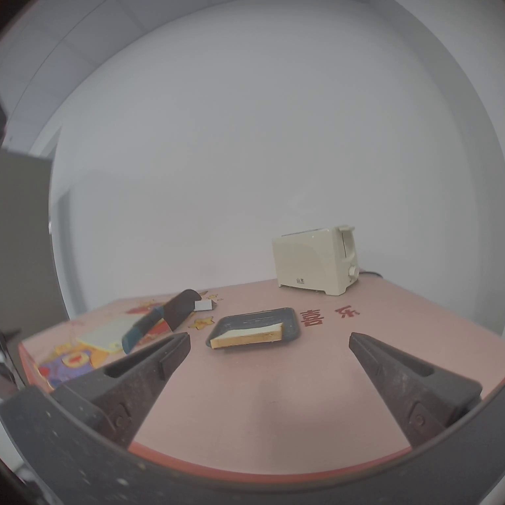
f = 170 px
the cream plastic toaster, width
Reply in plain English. The physical width of the cream plastic toaster comes out to 14.7 cm.
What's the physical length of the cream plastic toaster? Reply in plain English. Judging from the image, the cream plastic toaster is about 22.9 cm long.
